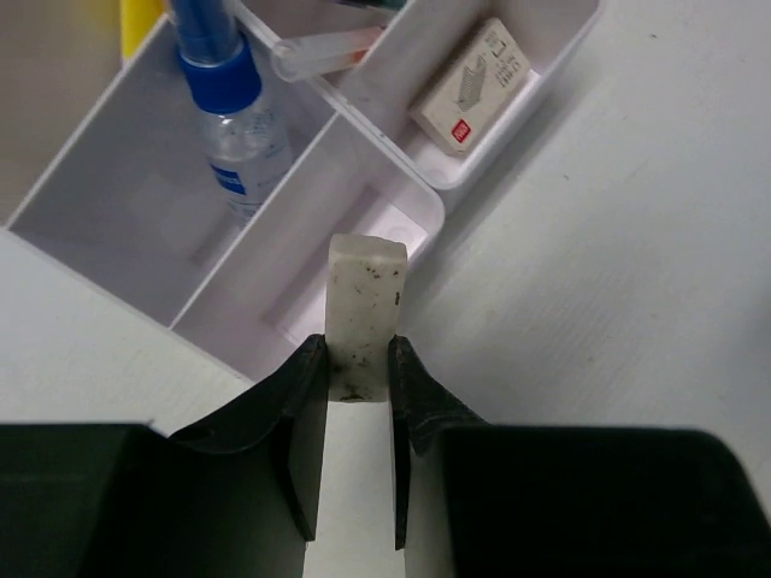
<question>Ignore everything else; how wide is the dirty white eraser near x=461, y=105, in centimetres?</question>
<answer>3.2 centimetres</answer>
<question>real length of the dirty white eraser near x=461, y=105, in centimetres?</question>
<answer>5.7 centimetres</answer>
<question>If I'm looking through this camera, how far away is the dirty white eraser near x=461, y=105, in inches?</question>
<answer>8.5 inches</answer>
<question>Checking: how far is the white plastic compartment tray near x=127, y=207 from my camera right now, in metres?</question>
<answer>0.174 metres</answer>
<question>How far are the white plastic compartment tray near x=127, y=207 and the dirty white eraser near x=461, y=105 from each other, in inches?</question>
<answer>5.8 inches</answer>
